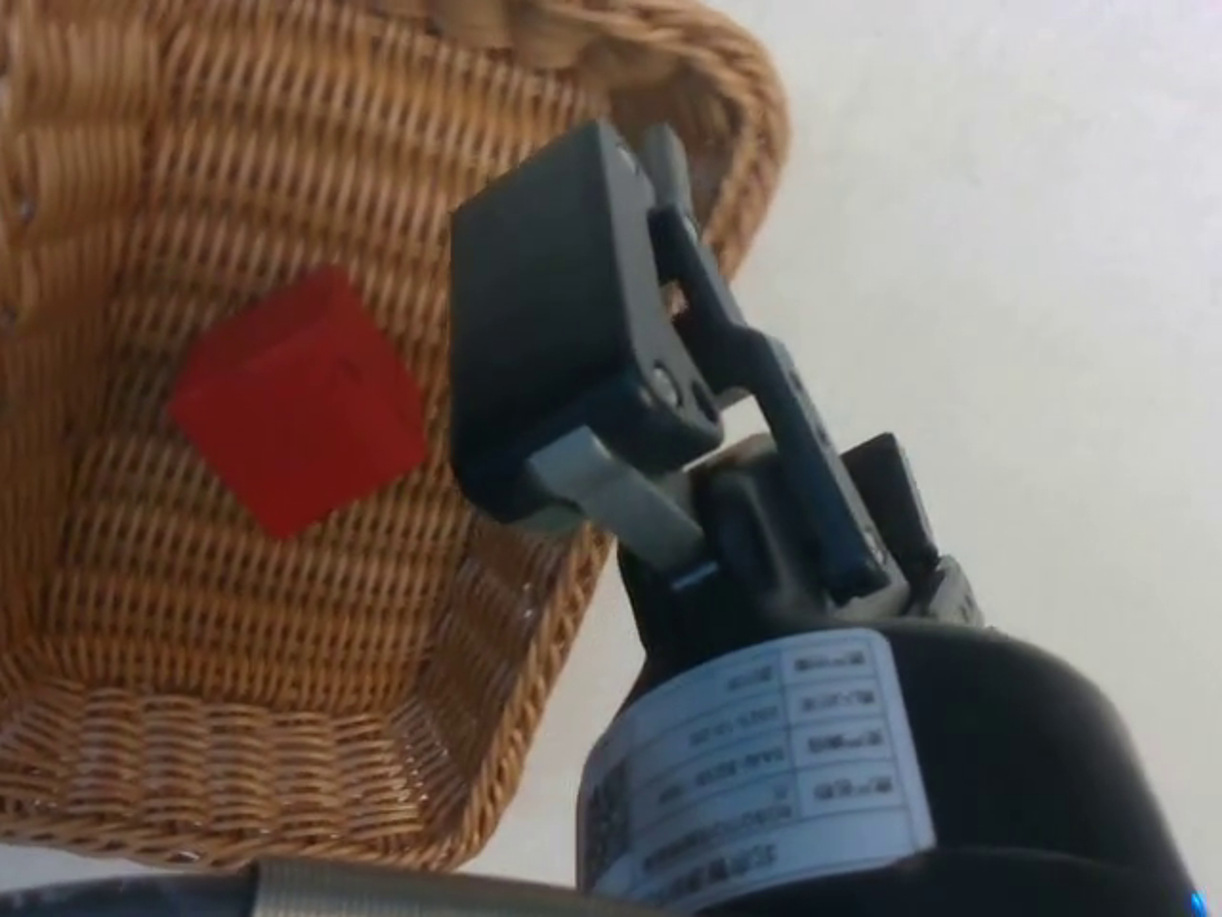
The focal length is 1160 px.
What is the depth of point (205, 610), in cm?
39.5
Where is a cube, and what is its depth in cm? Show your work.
Pixel: (298, 402)
Endpoints: (240, 312), (355, 499)
Span in pixels = sqrt((355 - 240)**2 + (499 - 312)**2) = 220 px
Physical span ~ 6.4 cm
Distance from the camera = focal length * physical span / span in pixels = 1160 * 6.4 / 220 = 33.7 cm
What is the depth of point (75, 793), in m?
0.377
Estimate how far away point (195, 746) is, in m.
0.402
